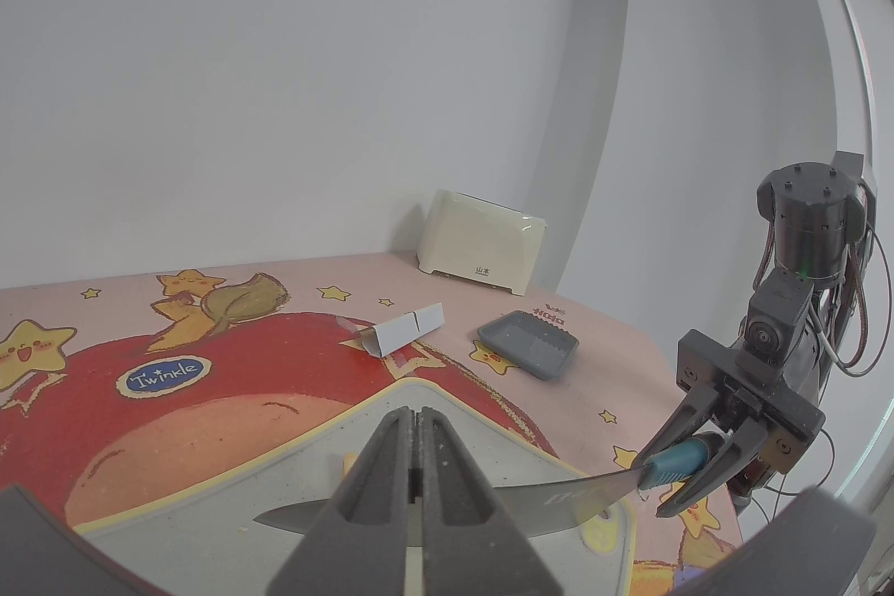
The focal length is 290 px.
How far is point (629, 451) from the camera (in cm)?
19.3
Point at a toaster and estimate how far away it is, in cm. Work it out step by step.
Position in the image: (474, 238)
Edge pixels: (424, 227), (536, 260)
Apparent span = sqrt((536 - 424)**2 + (260 - 227)**2) = 117 px
Real span ~ 23.8 cm
Distance from the camera = focal length * real span / apparent span = 290 * 23.8 / 117 = 59.0 cm
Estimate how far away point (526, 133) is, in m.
1.11
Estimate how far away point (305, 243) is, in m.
0.44
